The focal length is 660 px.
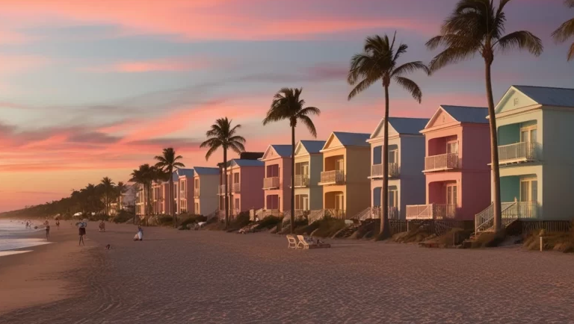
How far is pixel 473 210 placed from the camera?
3984 cm

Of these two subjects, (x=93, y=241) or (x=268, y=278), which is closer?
(x=268, y=278)

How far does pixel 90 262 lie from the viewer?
29.0 metres

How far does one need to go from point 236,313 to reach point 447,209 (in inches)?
1137

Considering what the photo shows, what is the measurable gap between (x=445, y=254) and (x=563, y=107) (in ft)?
41.3

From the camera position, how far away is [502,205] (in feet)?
115

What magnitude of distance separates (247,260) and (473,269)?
9217 mm

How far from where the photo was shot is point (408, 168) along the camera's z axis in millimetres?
47377

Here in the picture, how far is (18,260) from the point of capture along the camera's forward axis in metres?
33.6

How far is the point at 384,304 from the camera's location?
13.6 m

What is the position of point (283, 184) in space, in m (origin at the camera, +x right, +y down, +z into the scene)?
(-0.33, 2.19, 65.83)

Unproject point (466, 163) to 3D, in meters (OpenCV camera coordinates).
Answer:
(10.74, 0.11, 39.82)

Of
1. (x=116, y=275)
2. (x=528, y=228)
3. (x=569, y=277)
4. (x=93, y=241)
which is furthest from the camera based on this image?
(x=93, y=241)

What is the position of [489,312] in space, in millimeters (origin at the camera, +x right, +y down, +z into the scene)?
(3720, 2771, 12225)

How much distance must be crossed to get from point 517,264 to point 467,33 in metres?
14.4

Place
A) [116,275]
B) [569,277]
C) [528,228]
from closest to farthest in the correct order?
[569,277] < [116,275] < [528,228]

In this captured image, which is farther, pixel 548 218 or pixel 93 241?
pixel 93 241

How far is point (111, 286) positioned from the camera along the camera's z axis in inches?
728

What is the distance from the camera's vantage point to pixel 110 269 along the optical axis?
80.5ft

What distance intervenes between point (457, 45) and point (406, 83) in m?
7.49

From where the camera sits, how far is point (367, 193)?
53.4 meters

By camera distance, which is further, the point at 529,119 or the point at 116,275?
the point at 529,119

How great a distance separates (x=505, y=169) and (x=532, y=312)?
26.0m
